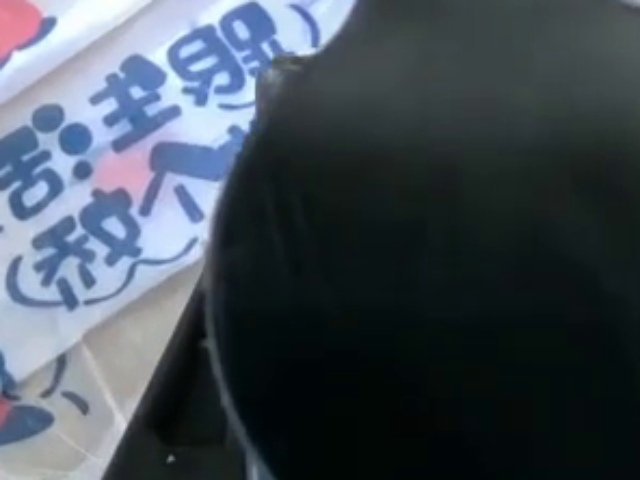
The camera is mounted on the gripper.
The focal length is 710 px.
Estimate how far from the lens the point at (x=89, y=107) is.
203 millimetres
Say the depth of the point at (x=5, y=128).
202 millimetres
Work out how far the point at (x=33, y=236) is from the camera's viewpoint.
193 millimetres
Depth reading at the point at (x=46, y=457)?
178 millimetres
